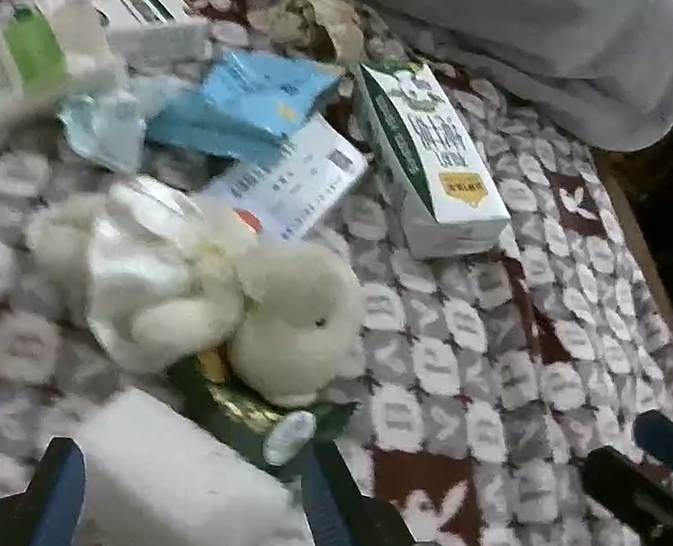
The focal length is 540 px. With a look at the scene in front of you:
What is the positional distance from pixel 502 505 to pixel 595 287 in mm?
190

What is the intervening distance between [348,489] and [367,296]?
15.2 cm

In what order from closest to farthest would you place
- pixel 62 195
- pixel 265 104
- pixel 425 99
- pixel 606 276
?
1. pixel 62 195
2. pixel 265 104
3. pixel 425 99
4. pixel 606 276

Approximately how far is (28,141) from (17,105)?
2.1 centimetres

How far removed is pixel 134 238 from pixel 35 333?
55 millimetres

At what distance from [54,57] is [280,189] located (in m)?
0.12

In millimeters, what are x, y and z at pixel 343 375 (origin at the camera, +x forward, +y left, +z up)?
(212, -3, -41)

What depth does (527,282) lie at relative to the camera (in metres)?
0.31

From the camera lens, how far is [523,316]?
10.41 inches

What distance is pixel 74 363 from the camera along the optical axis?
168mm

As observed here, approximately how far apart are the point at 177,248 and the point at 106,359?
52 mm

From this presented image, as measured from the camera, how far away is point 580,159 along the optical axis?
0.41 metres

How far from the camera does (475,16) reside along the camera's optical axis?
0.37 meters

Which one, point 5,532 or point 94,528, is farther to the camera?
point 94,528

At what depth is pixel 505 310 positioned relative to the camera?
0.880 feet

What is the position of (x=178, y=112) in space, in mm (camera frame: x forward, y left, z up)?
(226, 68, 74)

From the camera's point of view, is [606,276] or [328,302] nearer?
[328,302]

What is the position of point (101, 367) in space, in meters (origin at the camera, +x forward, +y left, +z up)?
(0.172, 0.082, -0.033)

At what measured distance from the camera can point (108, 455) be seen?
120 millimetres

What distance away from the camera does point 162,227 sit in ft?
0.53

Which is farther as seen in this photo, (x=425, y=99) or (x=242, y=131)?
(x=425, y=99)

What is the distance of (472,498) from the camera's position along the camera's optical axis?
202 mm

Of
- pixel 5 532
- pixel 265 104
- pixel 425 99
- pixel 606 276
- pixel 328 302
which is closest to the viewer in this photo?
pixel 5 532
